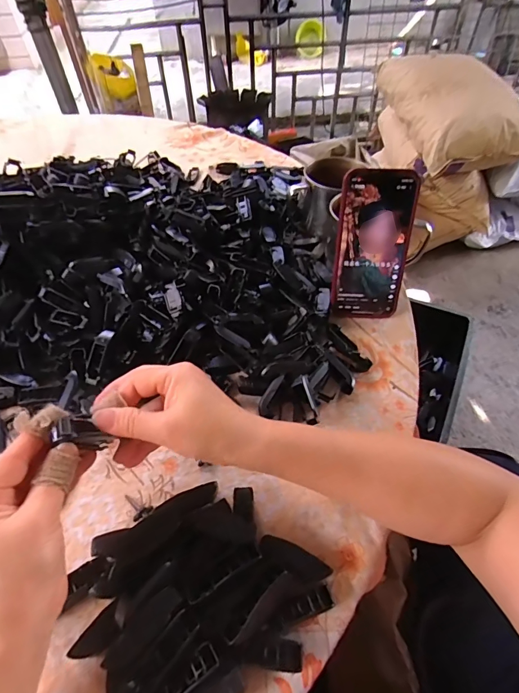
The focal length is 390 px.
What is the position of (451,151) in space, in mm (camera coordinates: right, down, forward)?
(578, -587, 1169)

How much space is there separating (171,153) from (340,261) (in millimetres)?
469

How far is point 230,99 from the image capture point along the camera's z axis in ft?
5.666

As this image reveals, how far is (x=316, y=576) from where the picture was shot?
0.283 meters

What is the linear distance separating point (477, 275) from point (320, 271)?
1232 millimetres

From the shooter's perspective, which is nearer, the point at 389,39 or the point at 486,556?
the point at 486,556

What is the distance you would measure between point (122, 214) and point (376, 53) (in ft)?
5.761

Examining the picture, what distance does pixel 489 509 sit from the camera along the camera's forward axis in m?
0.289

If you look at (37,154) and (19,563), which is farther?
(37,154)

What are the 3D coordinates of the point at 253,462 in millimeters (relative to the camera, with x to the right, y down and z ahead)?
(-5, 82, 275)

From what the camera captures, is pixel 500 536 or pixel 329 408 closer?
pixel 500 536

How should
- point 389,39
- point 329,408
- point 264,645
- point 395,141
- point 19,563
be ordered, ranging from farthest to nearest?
point 389,39 > point 395,141 > point 329,408 > point 264,645 > point 19,563

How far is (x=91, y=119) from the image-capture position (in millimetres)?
818

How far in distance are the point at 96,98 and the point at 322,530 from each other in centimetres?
210.9

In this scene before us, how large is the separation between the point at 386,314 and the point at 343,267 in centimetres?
7.9

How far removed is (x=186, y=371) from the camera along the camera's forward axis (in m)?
0.283

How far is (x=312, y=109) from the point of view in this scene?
1942 mm

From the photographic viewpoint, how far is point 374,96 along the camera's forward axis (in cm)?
174.3

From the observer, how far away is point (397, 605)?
1.593 feet

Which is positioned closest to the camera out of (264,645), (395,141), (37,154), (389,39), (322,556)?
(264,645)

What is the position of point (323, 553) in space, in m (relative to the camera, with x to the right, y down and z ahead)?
(0.051, 0.164, 0.307)

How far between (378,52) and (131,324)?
6.095ft

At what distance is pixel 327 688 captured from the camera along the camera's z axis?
0.613 meters
